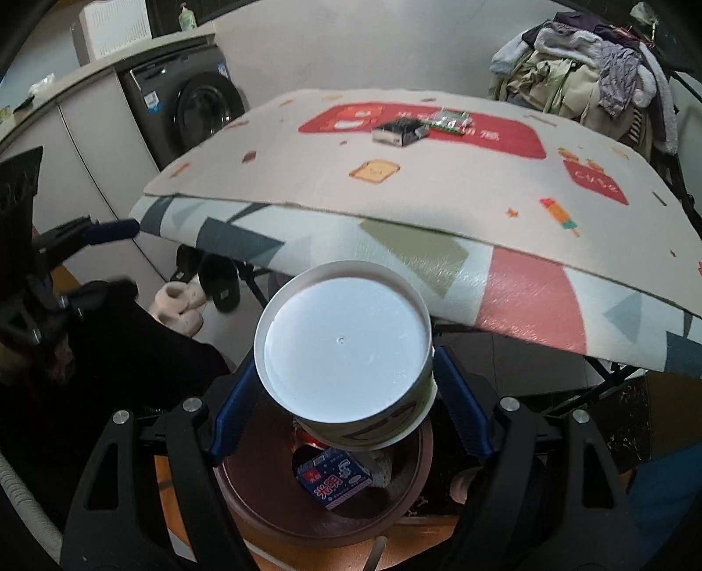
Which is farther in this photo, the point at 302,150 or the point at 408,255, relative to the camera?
the point at 302,150

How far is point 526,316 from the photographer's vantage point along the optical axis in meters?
0.144

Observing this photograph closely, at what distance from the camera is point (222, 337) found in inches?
29.48

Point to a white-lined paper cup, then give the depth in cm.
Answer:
(347, 352), 9.6 cm

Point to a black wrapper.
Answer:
[397, 132]

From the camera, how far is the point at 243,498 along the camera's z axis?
8.81 inches

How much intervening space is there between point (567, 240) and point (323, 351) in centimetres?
20.7

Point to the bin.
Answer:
[272, 518]

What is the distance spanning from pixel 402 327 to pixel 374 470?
1.207 ft

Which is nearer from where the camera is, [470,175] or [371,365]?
[371,365]

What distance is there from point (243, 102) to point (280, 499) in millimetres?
1599

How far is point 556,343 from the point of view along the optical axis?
0.131 meters

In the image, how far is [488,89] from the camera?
879mm

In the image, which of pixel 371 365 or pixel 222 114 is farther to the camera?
pixel 222 114

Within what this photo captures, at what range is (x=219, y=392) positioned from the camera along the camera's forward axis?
7.9 centimetres

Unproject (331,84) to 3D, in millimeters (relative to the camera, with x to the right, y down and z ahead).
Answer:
(-94, -936, 1034)

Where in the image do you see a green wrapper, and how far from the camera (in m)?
(450, 121), 0.318 m

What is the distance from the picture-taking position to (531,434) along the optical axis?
5.5 centimetres

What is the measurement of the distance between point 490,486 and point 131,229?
278 millimetres

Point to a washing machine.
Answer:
(202,110)

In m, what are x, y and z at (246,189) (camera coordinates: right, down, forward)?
(-0.117, -0.103, 0.276)

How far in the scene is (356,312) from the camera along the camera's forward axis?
0.343ft
